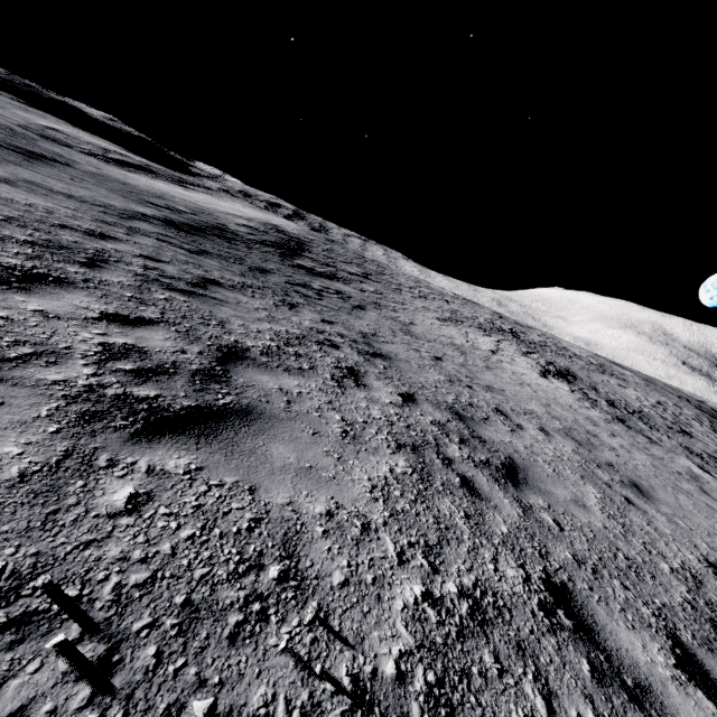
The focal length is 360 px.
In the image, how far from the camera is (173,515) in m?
1.84

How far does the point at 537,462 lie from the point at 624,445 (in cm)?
691

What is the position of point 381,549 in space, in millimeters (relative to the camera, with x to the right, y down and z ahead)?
(149, 1238, 2324)

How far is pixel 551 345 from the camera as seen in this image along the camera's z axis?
33562 millimetres

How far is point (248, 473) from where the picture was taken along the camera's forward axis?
242 cm

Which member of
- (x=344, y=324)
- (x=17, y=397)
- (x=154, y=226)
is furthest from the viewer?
(x=154, y=226)

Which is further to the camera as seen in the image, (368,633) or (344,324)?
(344,324)

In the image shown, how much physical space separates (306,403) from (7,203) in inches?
262

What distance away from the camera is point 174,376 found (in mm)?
3197

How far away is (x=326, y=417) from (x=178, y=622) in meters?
2.52

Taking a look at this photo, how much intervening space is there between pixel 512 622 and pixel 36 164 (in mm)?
17401

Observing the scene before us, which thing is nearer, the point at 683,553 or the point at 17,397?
the point at 17,397

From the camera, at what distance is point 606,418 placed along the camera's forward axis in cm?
1409

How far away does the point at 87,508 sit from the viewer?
167 centimetres

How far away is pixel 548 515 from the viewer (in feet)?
13.4

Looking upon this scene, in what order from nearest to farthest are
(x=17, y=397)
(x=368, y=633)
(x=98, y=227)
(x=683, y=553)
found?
1. (x=368, y=633)
2. (x=17, y=397)
3. (x=683, y=553)
4. (x=98, y=227)

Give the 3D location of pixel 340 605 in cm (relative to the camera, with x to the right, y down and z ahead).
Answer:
(-9, 125, 181)

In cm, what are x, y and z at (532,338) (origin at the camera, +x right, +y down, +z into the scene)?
(1573, -177, 3238)

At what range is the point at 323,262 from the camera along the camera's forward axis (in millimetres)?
21484

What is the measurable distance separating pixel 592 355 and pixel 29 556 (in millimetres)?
49296

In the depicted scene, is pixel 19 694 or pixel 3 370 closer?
pixel 19 694

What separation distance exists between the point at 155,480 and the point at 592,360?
138 ft

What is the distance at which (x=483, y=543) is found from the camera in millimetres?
2932
